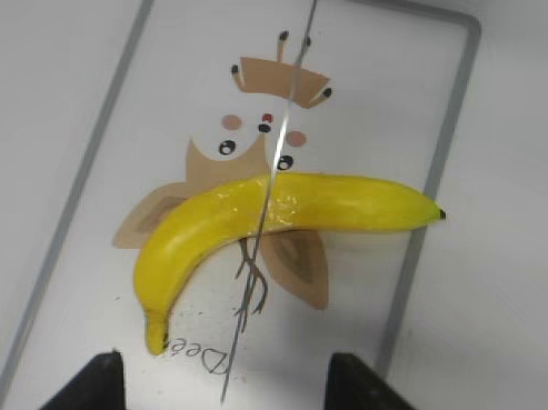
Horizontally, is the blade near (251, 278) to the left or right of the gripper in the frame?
right
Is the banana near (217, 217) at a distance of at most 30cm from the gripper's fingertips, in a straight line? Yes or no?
yes
